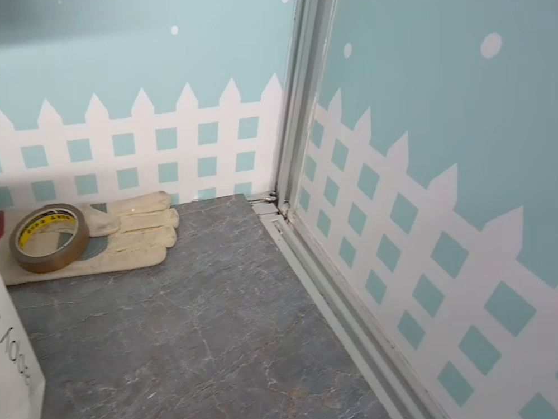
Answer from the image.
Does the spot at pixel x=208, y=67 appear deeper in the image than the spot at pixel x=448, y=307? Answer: Yes.
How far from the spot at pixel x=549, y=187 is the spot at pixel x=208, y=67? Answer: Around 36.8 centimeters.
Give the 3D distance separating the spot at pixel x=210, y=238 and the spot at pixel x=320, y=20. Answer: Looks like 27.4 centimeters.
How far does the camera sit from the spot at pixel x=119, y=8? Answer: The spot at pixel x=119, y=8 sits about 42.1 centimeters away.
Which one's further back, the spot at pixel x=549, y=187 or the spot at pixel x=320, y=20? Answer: The spot at pixel x=320, y=20 is the more distant one.
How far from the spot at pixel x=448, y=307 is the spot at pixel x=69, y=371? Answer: Just about 35.2 centimeters.
